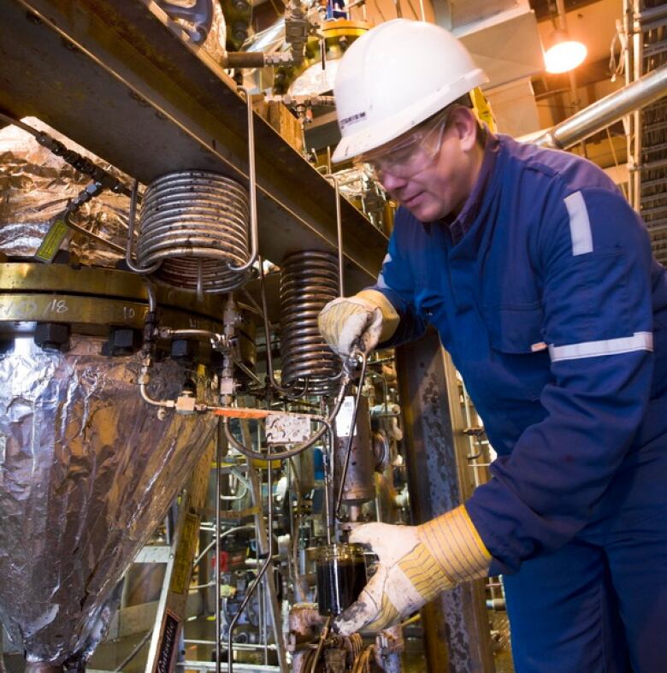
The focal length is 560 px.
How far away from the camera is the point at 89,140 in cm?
96

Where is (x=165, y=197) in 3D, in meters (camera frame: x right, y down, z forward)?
(-0.31, -0.25, 1.02)

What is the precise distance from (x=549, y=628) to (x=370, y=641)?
0.84 m

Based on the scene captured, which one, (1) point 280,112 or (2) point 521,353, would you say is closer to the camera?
(2) point 521,353

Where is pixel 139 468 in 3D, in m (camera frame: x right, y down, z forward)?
(-0.39, 0.26, 1.12)

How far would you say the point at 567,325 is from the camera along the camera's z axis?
2.51ft

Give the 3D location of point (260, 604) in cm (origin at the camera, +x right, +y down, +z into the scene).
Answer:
(-39, 142, 296)

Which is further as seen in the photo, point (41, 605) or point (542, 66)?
point (542, 66)

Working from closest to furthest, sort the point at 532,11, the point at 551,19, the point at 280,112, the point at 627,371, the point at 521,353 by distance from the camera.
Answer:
the point at 627,371, the point at 521,353, the point at 280,112, the point at 532,11, the point at 551,19

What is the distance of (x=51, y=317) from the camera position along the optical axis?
3.31ft

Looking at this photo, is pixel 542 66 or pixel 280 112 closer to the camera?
pixel 280 112

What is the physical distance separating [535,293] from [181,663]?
6.45 feet

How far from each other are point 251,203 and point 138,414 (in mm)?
469

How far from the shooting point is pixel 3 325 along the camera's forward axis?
3.30 feet

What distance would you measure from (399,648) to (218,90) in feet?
4.73

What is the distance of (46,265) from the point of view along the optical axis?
3.36ft

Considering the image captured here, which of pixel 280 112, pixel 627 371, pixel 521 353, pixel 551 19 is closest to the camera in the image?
pixel 627 371

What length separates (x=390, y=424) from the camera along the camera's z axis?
2.39 m

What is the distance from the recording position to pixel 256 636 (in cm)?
316

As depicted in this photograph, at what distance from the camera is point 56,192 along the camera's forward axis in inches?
44.1

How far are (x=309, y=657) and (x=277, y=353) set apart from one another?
144cm

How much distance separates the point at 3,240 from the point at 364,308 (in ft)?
2.27

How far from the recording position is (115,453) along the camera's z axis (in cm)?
107
